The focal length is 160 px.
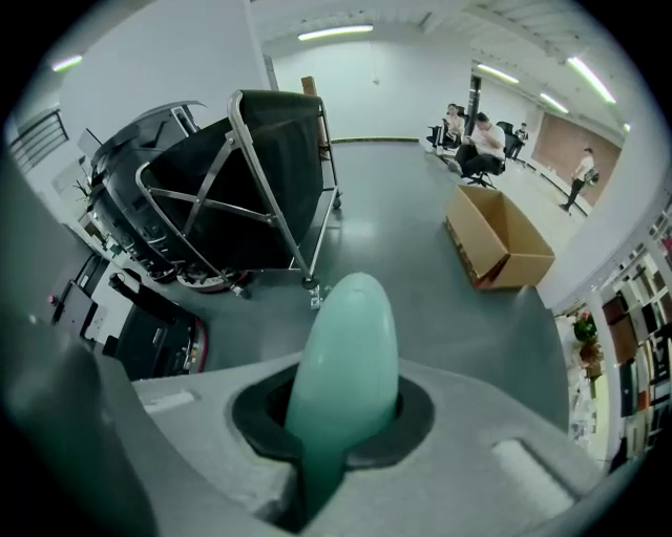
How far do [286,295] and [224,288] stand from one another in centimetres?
46.3

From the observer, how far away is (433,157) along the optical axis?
1939mm

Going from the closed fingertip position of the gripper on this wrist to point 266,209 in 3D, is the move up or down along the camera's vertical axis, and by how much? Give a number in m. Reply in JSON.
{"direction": "up", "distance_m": 0.214}

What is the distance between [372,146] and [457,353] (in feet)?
10.542

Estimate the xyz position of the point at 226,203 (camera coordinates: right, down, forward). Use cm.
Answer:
(-31.4, -18.4, 37.5)

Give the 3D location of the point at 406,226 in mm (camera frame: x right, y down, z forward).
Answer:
(477, -298, 1026)

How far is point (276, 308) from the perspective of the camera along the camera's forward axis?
30.96 inches

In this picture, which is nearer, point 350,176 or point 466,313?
point 466,313

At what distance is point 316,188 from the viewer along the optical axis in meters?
0.798

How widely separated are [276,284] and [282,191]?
570 millimetres

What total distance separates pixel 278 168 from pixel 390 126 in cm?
346.5

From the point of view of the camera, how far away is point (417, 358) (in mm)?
562

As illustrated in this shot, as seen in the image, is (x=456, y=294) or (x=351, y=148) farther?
(x=351, y=148)

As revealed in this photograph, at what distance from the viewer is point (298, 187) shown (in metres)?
0.564

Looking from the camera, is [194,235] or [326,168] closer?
[194,235]

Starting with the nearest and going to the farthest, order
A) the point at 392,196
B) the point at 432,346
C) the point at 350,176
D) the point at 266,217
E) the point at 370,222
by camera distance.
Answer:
the point at 266,217, the point at 432,346, the point at 370,222, the point at 392,196, the point at 350,176

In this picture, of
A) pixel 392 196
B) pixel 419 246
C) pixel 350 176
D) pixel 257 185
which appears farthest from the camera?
pixel 350 176

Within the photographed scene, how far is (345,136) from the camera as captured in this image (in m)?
2.713

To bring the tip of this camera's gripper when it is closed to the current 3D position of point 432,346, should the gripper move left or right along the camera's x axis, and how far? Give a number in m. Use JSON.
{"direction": "right", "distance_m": 0.408}

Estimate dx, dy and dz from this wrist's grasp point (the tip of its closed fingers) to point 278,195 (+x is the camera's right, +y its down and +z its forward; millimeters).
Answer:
(-172, -277, 334)

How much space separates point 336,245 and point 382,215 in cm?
44.8

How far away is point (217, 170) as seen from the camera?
0.283 m

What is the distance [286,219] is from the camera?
496mm

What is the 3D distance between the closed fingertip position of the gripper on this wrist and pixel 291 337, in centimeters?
67.5

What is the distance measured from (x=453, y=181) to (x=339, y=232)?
1518mm

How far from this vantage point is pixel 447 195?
4.064ft

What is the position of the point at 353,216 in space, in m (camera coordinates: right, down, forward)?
(0.117, -0.393, 1.150)
